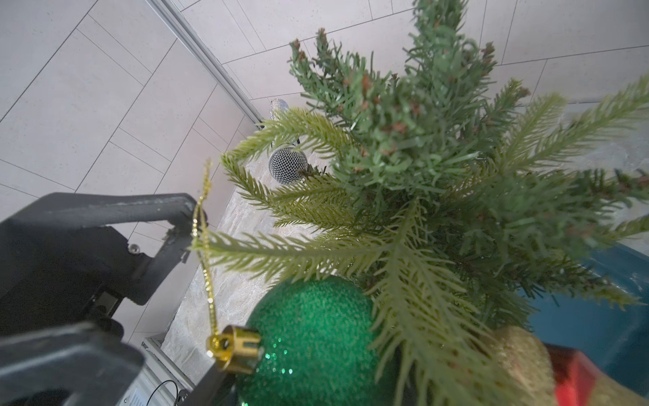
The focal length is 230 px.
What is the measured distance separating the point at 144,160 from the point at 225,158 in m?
0.574

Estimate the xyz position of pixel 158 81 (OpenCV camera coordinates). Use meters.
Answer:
(-0.383, -0.302, 0.555)

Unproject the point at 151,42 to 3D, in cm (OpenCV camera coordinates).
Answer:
(-38.1, -37.4, 53.1)

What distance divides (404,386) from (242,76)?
0.751 m

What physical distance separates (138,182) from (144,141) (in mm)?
94

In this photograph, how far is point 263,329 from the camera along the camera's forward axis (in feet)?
0.233

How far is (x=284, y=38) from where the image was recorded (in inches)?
19.68

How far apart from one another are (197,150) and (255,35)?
12.82 inches

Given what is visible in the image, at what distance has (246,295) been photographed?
0.560 meters

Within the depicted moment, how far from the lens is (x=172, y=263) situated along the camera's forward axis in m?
0.133

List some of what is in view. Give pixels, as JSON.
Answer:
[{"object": "microphone", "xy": [287, 165]}]

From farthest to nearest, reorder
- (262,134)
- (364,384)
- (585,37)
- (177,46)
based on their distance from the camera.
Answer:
(177,46), (585,37), (262,134), (364,384)

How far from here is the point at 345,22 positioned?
0.426 m

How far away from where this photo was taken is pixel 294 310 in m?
0.072

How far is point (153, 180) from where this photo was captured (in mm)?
590

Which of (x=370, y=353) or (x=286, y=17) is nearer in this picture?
(x=370, y=353)

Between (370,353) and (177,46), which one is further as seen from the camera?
(177,46)

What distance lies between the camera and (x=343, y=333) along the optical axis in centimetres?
6.9
